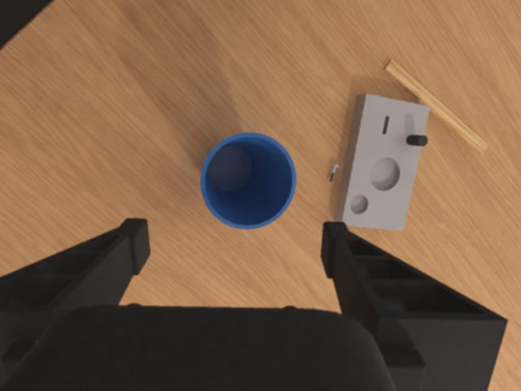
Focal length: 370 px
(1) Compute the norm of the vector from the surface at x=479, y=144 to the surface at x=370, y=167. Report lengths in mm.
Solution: 141
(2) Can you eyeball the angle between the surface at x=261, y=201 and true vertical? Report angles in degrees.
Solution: 7
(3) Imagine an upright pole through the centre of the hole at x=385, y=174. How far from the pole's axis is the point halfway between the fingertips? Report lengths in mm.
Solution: 182
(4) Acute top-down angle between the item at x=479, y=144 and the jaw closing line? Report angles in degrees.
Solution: 33
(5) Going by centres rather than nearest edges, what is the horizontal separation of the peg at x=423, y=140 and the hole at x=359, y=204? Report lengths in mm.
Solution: 82
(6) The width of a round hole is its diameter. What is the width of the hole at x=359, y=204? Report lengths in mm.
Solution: 20
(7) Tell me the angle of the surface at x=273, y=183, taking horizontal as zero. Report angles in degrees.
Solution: 83
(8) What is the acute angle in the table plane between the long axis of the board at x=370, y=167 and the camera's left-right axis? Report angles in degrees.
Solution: 81
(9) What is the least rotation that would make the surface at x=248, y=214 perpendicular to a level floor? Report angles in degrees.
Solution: 7
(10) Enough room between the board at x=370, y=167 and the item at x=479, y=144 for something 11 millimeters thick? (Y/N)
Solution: N
